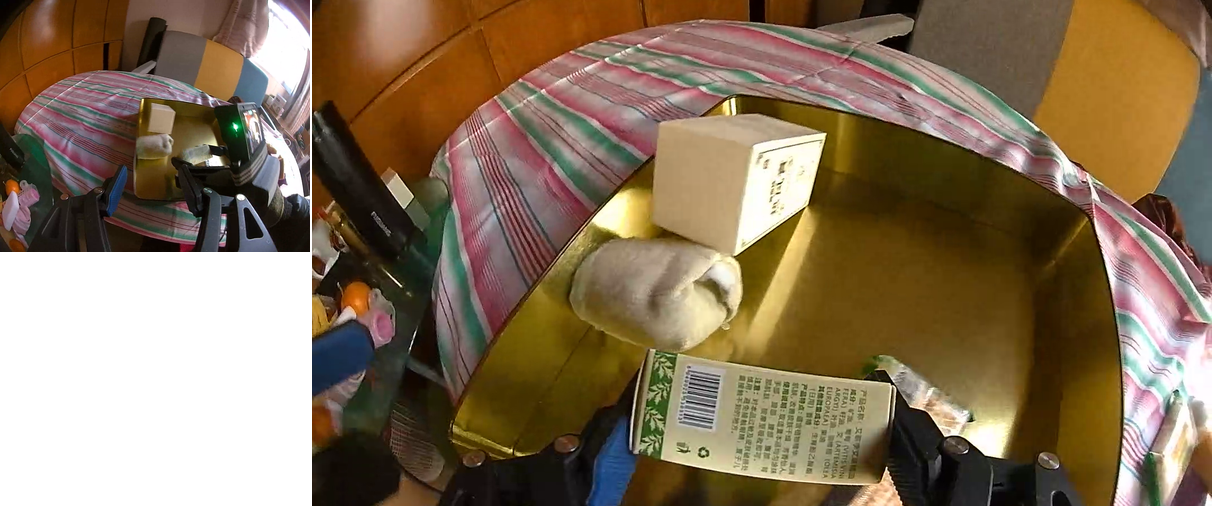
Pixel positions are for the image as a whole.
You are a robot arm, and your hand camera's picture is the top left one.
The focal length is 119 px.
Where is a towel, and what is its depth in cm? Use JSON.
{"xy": [152, 146], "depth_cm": 22.6}
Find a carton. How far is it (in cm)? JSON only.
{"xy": [196, 154], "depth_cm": 20.1}
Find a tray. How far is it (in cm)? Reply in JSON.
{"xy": [155, 174], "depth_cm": 23.1}
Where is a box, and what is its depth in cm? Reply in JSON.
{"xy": [160, 121], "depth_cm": 24.5}
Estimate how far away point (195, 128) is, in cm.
34.6
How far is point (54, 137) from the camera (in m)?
0.243
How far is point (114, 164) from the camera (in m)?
0.233
